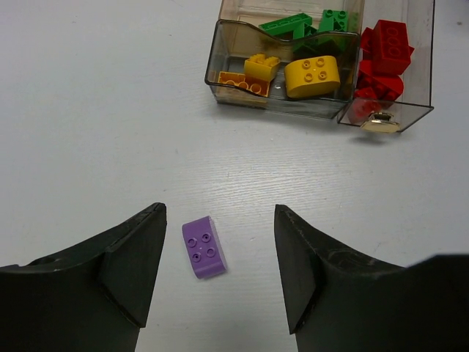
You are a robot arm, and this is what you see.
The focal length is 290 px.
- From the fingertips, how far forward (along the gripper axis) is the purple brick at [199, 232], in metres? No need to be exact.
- Still 0.07 metres.
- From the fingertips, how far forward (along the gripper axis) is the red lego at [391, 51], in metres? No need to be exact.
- Still 0.23 metres.
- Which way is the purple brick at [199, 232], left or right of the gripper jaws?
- Easy: left.
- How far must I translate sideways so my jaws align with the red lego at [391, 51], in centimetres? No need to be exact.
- Maybe 19 centimetres to the right.
